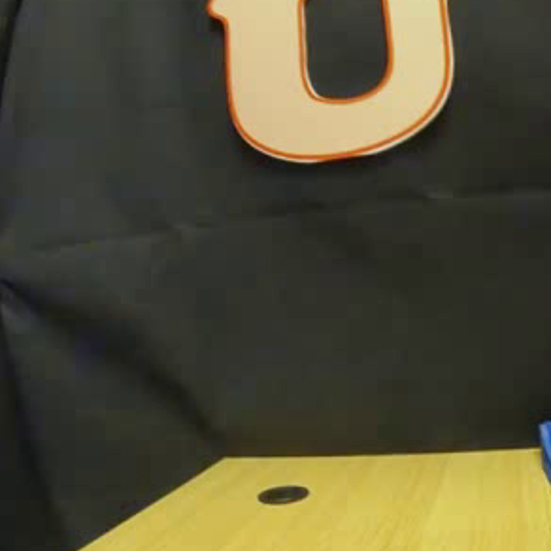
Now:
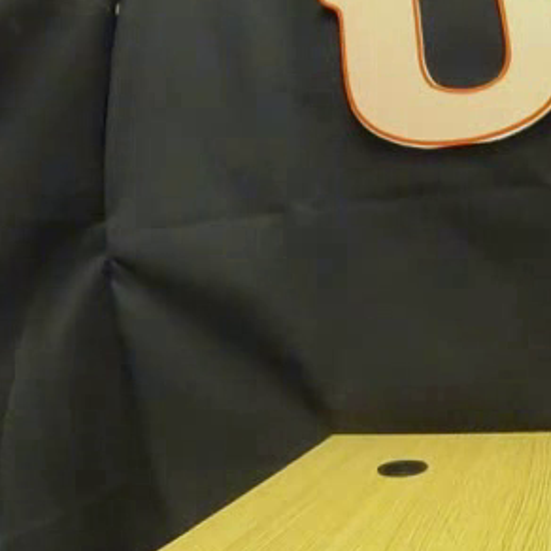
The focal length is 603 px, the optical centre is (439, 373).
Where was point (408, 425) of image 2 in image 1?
[296, 448]
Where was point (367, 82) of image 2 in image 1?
[249, 94]
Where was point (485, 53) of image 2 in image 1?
[368, 61]
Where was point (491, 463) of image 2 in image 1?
[374, 488]
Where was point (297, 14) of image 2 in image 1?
[187, 25]
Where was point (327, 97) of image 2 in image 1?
[213, 111]
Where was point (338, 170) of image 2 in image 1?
[222, 187]
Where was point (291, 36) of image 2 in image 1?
[181, 49]
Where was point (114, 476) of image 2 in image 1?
[7, 501]
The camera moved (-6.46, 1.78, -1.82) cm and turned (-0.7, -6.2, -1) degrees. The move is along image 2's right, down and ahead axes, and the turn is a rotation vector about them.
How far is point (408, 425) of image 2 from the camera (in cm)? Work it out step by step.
Match in image 1: (296, 448)
Lens distortion: too large to triangulate
Estimated depth ≈ 81.6 cm
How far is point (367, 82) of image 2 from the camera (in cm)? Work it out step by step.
Match in image 1: (249, 94)
Lens distortion: too large to triangulate
Estimated depth ≈ 66.7 cm
